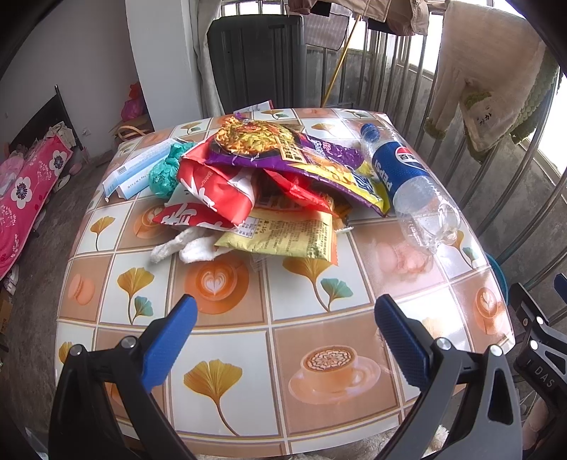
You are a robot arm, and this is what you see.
| the green crumpled bag near <165, 174> camera range | 9.8 inches |
| more remote of the patterned table near <318, 353> and the white tissue near <187, 250> | the white tissue |
| Euclidean distance the green crumpled bag near <165, 174> to the dark panel near <256, 64> | 35.5 inches |
| distance from camera to the red wrapper near <216, 191> | 7.0 inches |
| camera depth of the spot at <452, 234> | 6.8 inches |
